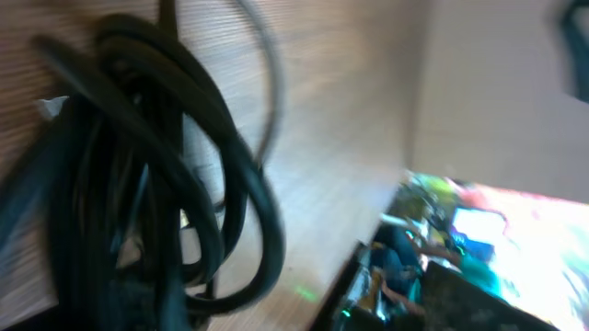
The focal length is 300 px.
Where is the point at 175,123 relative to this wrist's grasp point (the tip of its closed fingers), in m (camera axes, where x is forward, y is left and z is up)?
(0.026, 0.048, 0.051)

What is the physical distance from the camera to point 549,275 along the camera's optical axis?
7.299 ft

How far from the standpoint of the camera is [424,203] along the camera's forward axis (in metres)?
2.44

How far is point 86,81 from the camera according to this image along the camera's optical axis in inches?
4.20

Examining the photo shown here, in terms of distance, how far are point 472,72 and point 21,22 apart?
2.579ft

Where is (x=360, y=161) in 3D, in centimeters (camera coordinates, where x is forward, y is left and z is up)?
(44.9, -9.8, 0.8)

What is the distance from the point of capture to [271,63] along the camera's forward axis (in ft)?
0.71

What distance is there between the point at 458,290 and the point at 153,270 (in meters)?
0.09

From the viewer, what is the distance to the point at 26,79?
0.10 meters

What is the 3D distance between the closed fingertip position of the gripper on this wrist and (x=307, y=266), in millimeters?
287

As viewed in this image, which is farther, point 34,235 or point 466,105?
point 466,105

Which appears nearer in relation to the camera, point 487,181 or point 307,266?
point 307,266

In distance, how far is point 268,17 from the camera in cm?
20.2

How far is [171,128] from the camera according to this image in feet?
0.40

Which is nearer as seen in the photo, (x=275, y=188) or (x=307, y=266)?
(x=275, y=188)

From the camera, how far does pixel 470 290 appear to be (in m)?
0.07

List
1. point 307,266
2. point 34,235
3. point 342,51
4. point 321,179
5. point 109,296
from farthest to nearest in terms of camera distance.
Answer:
1. point 307,266
2. point 321,179
3. point 342,51
4. point 34,235
5. point 109,296

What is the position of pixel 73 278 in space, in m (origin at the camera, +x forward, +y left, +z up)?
(0.121, 0.091, -0.046)

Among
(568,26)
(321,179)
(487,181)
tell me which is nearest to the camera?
(568,26)

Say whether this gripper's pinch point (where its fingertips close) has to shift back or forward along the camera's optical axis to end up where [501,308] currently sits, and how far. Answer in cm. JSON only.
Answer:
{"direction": "back", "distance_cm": 3.2}

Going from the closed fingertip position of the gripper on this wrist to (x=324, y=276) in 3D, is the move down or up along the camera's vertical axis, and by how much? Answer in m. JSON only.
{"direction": "down", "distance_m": 0.127}

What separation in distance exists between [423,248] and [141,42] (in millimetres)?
2207

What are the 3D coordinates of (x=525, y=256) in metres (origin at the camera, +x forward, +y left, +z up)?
(2.263, -1.770, -0.688)

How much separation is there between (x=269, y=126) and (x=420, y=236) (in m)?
2.18

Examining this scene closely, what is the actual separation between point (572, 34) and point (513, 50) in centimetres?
59.3

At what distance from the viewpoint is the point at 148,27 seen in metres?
0.12

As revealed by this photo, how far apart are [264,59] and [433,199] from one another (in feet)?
8.52
